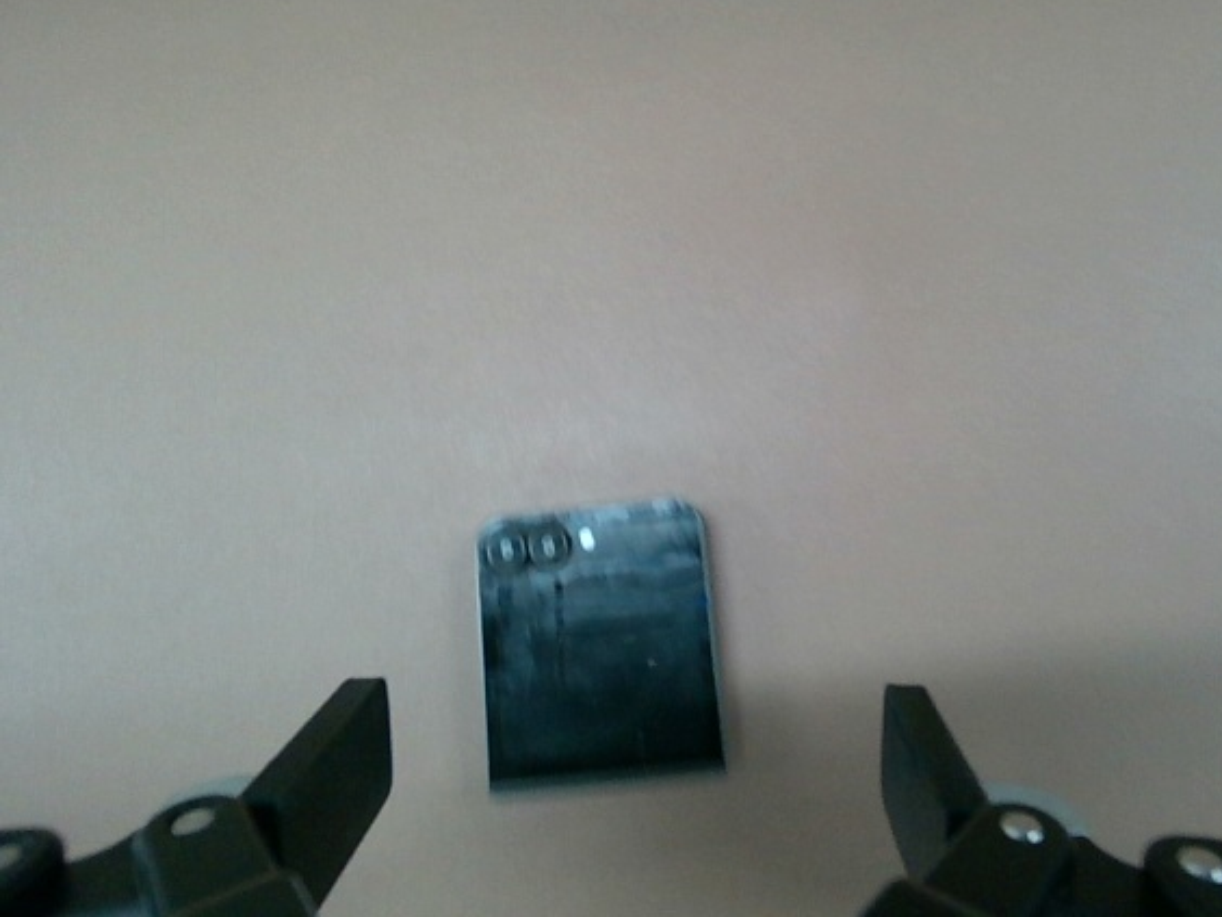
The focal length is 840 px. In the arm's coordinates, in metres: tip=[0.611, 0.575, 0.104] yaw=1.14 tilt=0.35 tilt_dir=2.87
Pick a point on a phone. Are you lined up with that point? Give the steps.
Phone: pixel (599, 651)
Where the gripper would land: (681, 665)
Offset right in the image ≈ -0.026 m
Offset up in the image ≈ 0.004 m
Image right, in the arm's axes = (cos(yaw), sin(yaw)) = (cos(1.14), sin(1.14)) = (0.418, 0.909)
Image up, in the arm's axes = (-sin(yaw), cos(yaw)) = (-0.909, 0.418)
Move = offset right * image right + offset up * image up = -0.026 * (0.418, 0.909) + 0.004 * (-0.909, 0.418) = (-0.015, -0.022) m
Target = tip + move = (0.611, 0.575) + (-0.015, -0.022) = (0.596, 0.553) m
Distance to move = sqrt((-0.015)^2 + (-0.022)^2) = 0.027 m
Lined up (within 0.02 m)? 0.027 >= 0.02, so no
